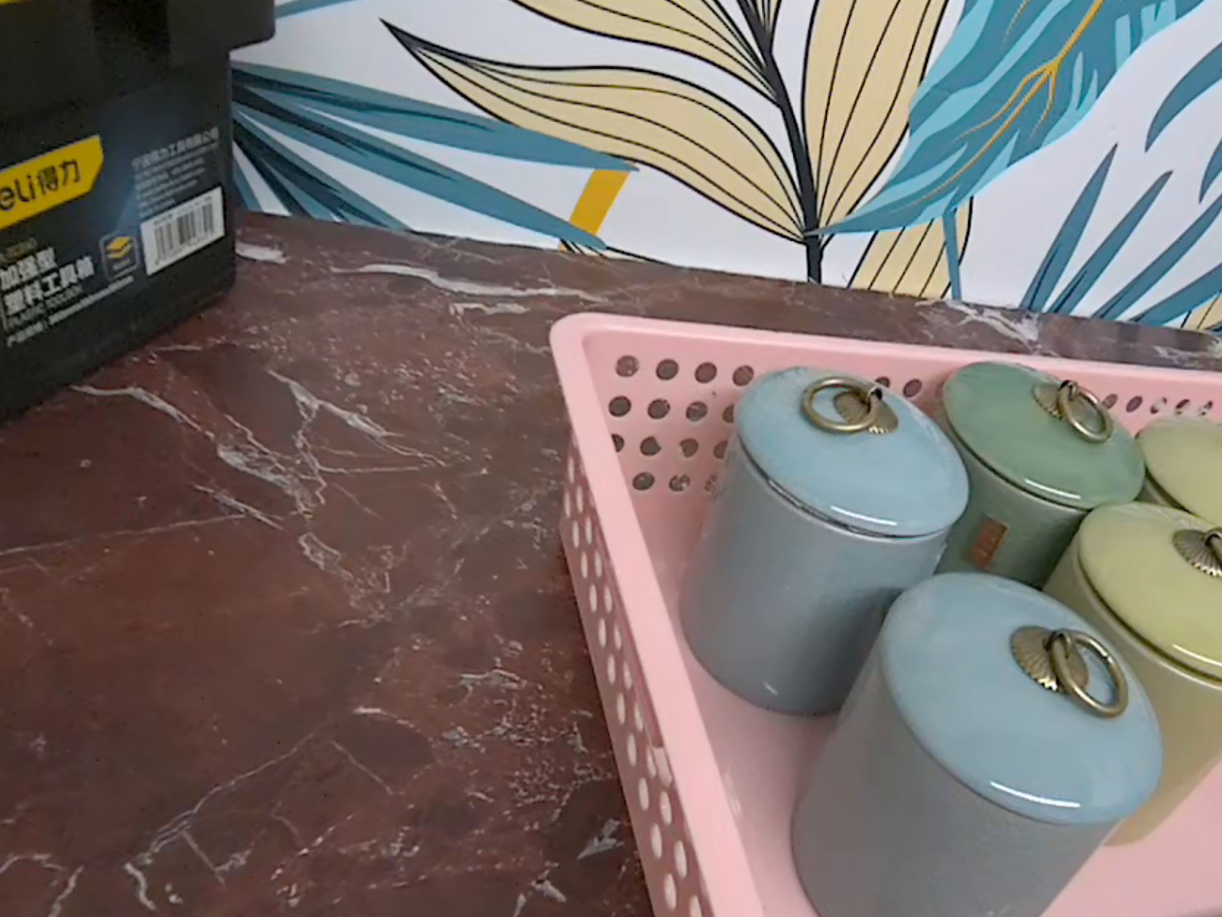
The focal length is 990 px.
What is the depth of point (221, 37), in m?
0.340
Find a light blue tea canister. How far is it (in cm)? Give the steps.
Position in the image: (992, 756)
Endpoints: (856, 684), (1072, 879)
Size in the image = √((1072 - 856)² + (879 - 684)²) = 291 px
Actual size ≈ 7.3 cm
Depth = focal length · actual size / size in the image = 990 · 7.3 / 291 = 24.8 cm
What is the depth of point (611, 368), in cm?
34.5
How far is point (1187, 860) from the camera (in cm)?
36.0
